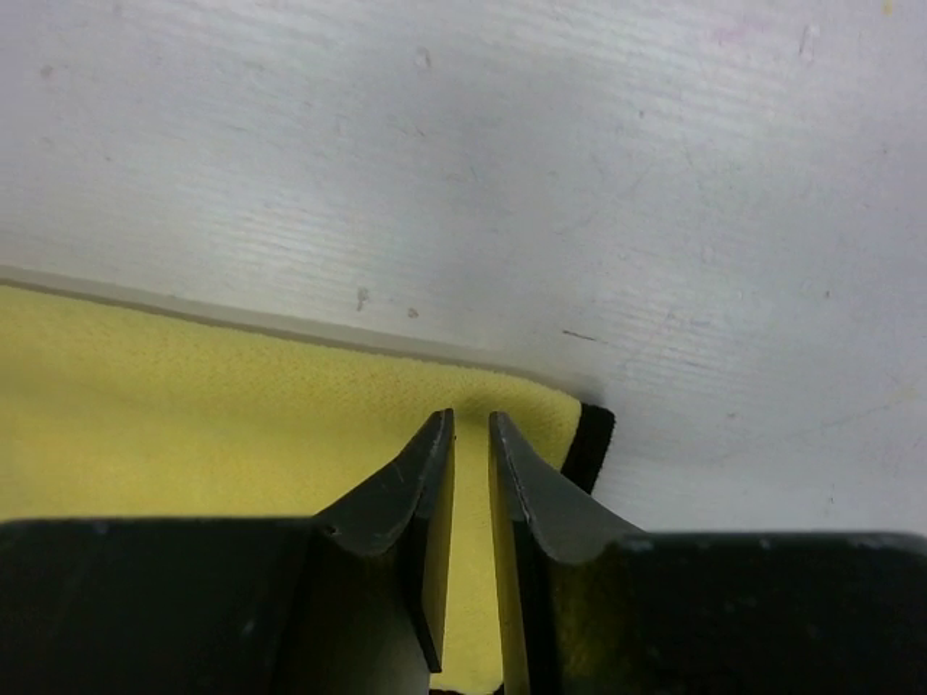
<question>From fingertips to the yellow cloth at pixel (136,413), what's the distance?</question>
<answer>11.0 cm</answer>
